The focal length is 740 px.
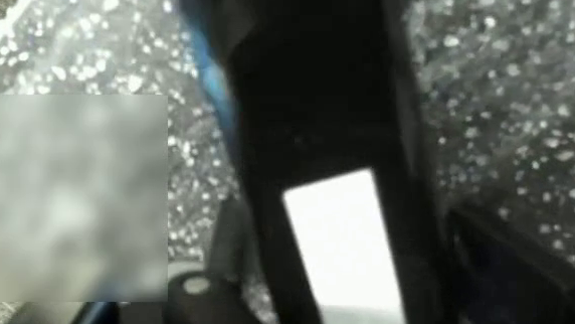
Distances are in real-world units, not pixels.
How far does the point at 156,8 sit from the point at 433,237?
74 millimetres

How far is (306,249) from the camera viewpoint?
0.139m

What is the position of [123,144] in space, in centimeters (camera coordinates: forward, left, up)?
(16.5, 3.7, 0.4)

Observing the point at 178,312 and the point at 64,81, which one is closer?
the point at 178,312

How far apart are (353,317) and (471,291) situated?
37 mm

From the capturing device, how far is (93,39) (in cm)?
15.7

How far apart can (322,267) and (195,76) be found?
5.1cm

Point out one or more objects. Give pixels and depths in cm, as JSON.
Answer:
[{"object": "black stapler", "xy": [309, 68], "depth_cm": 12.8}]

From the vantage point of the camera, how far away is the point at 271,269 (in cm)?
14.1

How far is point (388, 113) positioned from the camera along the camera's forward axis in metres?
0.132

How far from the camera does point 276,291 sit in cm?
14.2

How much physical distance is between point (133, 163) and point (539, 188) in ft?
0.300

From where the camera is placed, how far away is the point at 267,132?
132mm

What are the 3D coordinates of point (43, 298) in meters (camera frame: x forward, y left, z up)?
(0.111, 0.038, -0.021)

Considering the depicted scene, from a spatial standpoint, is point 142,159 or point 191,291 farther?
point 142,159

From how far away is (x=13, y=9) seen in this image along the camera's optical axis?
0.156 m

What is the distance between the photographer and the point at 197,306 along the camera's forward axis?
4.52 inches

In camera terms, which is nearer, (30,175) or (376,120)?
(376,120)
